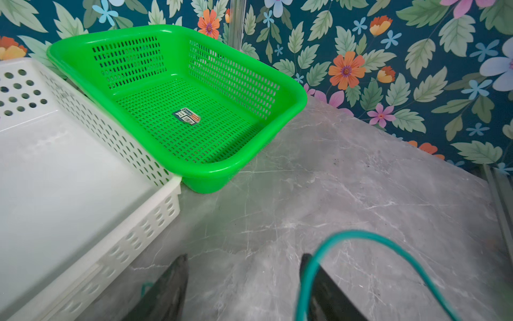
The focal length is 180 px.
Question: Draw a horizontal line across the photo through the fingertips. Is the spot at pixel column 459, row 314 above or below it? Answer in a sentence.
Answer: The spot at pixel column 459, row 314 appears below the fingertips in the photo.

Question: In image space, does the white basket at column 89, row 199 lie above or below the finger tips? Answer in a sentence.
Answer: The white basket at column 89, row 199 appears above the finger tips in the photo.

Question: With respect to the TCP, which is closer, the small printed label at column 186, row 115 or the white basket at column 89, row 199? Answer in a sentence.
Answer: Between the small printed label at column 186, row 115 and the white basket at column 89, row 199, the closer to the fingers is the white basket.

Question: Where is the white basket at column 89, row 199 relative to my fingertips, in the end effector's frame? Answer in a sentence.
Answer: The TCP reaches the white basket at column 89, row 199 after a tool-frame translation of 20.8 cm left, 6.1 cm down and 12.7 cm forward.

